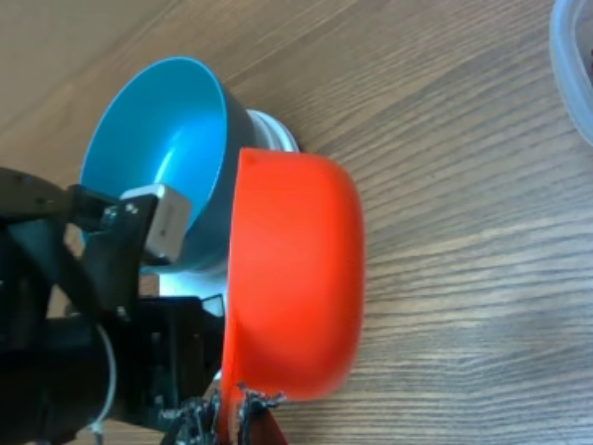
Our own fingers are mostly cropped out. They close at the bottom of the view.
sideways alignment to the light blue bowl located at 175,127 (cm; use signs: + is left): 6
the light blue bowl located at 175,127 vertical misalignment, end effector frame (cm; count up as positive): -4
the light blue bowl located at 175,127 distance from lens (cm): 46
